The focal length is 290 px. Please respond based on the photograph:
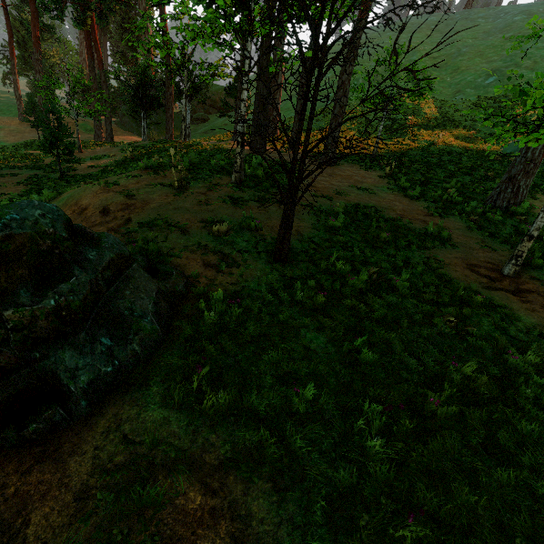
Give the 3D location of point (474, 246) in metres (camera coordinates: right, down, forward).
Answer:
(5.63, -0.71, 8.15)

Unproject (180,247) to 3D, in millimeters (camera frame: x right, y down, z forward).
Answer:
(-1941, -507, 6176)

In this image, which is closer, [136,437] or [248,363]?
[136,437]

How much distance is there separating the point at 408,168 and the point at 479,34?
48.2 metres

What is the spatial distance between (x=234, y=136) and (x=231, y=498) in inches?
968

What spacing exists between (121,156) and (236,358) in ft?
68.9

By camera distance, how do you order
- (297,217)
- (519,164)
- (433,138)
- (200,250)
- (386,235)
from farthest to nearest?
(433,138)
(519,164)
(297,217)
(386,235)
(200,250)

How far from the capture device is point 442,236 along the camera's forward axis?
325 inches

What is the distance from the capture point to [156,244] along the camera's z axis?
6018 millimetres

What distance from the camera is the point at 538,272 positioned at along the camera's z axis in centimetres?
704

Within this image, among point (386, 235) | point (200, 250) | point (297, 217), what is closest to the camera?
point (200, 250)

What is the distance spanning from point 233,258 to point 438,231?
6170 mm

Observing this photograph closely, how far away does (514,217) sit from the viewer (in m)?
9.99

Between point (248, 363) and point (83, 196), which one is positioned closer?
point (248, 363)

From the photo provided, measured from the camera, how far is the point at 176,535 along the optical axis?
2.28m

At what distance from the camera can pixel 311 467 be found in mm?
2771

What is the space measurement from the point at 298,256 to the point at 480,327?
11.5 ft

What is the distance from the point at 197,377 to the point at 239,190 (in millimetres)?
7300

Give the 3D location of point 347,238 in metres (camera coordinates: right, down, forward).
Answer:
(1.93, -0.84, 7.44)

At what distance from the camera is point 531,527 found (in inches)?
99.7

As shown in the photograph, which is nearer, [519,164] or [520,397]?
[520,397]

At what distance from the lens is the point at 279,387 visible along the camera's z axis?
3538mm

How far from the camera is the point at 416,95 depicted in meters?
14.7
